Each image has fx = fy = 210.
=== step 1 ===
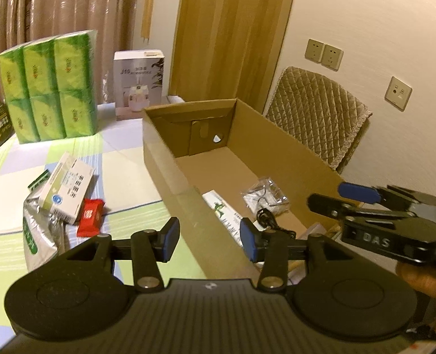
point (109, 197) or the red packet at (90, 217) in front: the red packet at (90, 217)
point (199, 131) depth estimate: 436 mm
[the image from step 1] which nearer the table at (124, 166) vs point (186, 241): point (186, 241)
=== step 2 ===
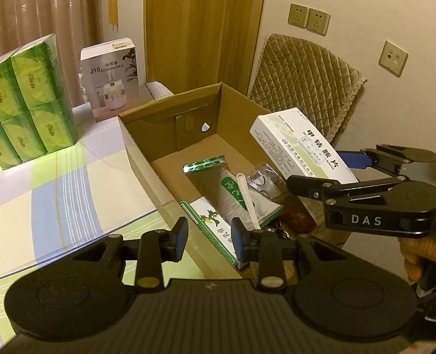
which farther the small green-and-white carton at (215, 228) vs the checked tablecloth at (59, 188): the checked tablecloth
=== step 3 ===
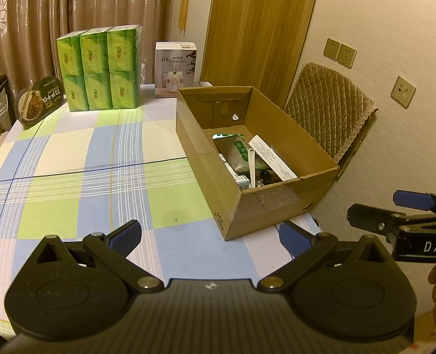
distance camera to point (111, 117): 559 mm
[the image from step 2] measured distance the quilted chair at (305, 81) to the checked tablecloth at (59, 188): 778 mm
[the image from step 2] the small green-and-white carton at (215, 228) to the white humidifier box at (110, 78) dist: 410 mm
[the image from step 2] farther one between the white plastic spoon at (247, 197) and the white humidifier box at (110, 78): the white humidifier box
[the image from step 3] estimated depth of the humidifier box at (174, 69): 606 mm
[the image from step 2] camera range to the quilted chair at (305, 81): 637 mm
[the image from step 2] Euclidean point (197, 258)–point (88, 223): 196 mm
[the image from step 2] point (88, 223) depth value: 301 mm
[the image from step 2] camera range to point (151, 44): 534 mm
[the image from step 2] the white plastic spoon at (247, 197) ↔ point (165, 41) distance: 570 mm
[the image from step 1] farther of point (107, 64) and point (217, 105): point (107, 64)
